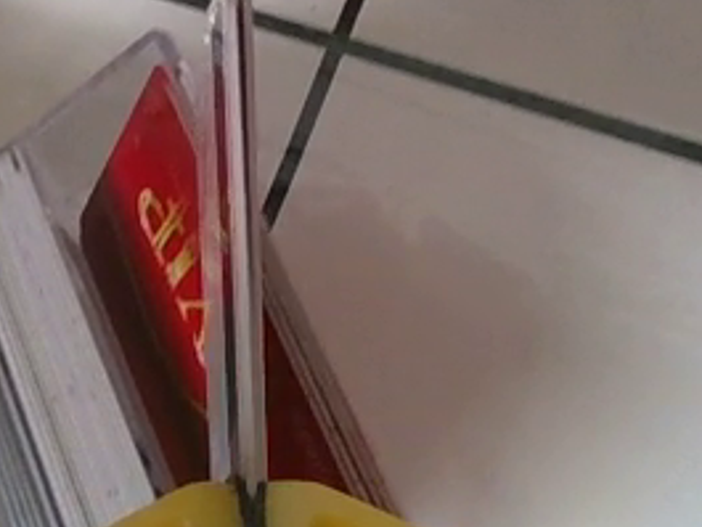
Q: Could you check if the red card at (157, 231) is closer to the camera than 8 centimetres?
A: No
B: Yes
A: A
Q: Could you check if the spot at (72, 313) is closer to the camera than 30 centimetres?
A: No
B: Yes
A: B
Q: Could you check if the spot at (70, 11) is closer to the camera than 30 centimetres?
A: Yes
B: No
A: A
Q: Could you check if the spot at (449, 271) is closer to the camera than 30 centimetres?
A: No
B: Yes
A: B
